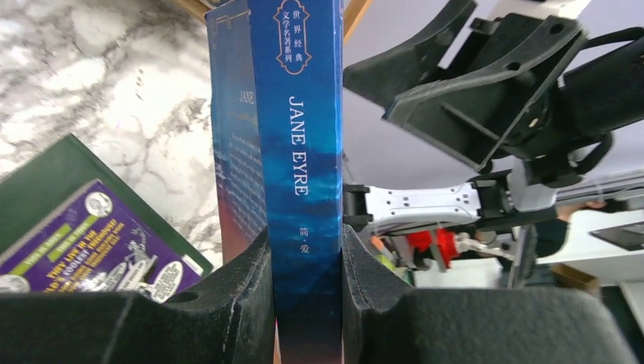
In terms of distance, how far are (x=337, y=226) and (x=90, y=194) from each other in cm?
29.0

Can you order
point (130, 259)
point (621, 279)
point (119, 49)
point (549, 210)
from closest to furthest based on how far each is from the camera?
point (130, 259), point (119, 49), point (549, 210), point (621, 279)

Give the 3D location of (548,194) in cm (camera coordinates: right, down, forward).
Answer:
(32.8, 1.8, 48.3)

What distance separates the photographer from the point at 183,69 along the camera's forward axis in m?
0.486

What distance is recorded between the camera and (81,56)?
0.365 meters

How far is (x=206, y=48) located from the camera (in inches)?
21.05

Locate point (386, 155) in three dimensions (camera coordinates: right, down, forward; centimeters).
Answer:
(16.0, -6.6, 84.5)

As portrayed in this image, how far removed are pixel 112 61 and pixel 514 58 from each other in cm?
41.1

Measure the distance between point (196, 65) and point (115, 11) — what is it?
0.387 feet

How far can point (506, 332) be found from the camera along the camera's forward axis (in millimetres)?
31

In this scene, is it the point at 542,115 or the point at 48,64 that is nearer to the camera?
the point at 542,115

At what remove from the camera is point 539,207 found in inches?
20.28

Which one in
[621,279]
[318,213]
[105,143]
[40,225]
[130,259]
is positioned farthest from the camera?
[621,279]

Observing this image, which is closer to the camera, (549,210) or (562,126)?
(562,126)

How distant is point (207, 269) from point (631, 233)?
824 mm

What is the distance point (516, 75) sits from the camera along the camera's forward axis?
0.657ft

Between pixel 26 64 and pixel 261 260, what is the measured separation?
36.2 cm

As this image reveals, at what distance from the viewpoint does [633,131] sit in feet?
2.157

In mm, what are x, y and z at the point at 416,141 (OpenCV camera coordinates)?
(223, -94, 802)

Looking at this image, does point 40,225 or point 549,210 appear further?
point 549,210

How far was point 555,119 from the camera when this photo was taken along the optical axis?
0.915 feet

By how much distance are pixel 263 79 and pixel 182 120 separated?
1.341ft

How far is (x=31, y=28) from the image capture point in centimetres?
33.1
